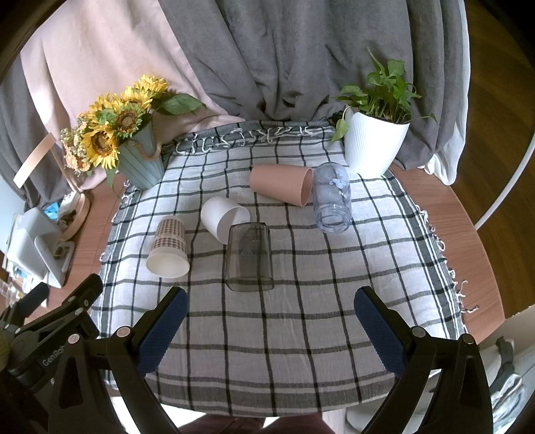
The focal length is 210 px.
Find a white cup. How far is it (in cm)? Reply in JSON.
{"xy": [221, 213], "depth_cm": 30.7}
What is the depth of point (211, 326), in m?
0.275
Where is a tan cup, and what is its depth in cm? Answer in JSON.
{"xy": [288, 184], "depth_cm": 34.5}
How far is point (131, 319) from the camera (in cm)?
28.0
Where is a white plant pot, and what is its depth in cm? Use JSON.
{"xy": [374, 141], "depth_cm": 33.6}
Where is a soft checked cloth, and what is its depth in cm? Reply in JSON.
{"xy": [290, 348], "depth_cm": 25.1}
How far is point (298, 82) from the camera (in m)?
0.367
